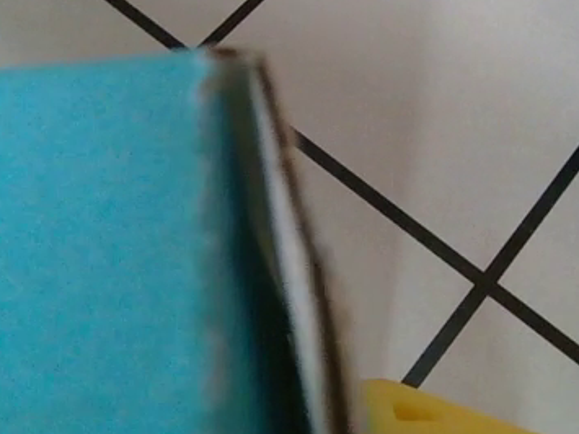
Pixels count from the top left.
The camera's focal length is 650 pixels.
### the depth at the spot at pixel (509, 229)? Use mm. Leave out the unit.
161

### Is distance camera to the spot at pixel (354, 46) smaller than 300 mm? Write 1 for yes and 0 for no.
1

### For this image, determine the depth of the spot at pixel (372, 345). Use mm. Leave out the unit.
153

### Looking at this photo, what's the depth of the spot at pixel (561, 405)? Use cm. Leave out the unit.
14.7

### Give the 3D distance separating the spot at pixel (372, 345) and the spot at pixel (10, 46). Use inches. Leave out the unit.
5.2

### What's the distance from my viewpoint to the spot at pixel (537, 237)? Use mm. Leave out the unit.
160

